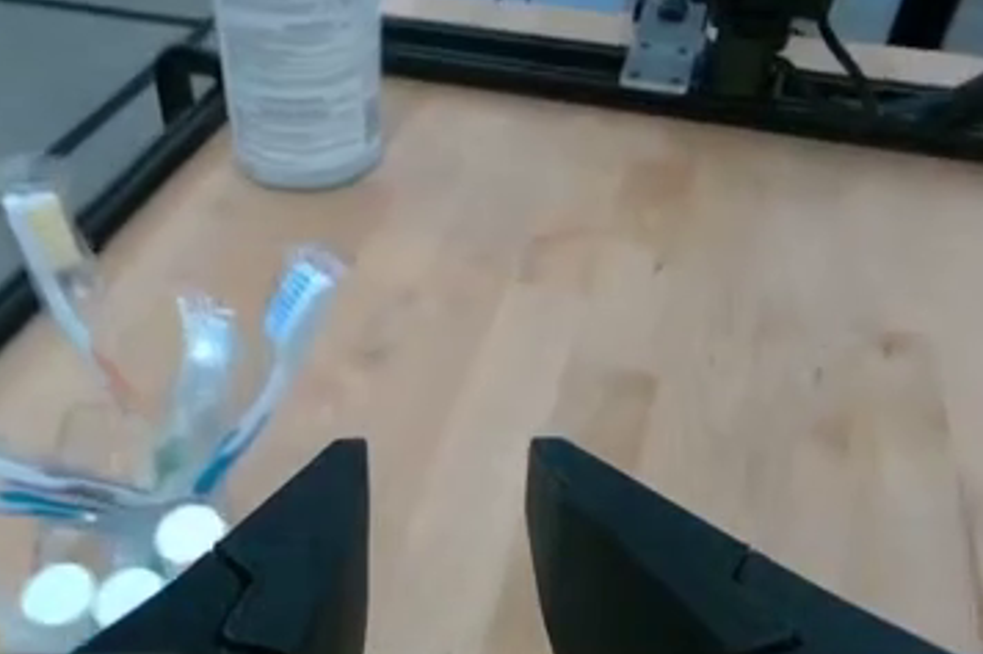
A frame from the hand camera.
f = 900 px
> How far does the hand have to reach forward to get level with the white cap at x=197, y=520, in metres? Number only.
0.155
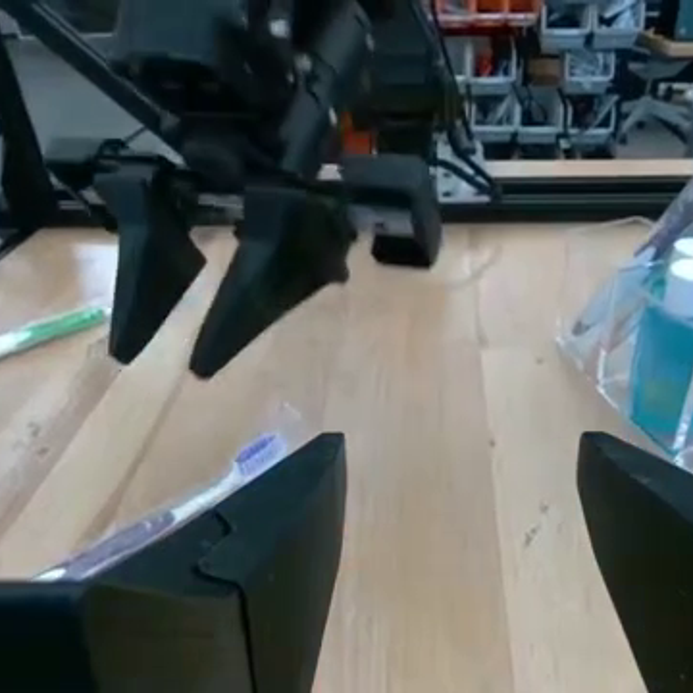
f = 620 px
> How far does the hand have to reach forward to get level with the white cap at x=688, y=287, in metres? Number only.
0.192
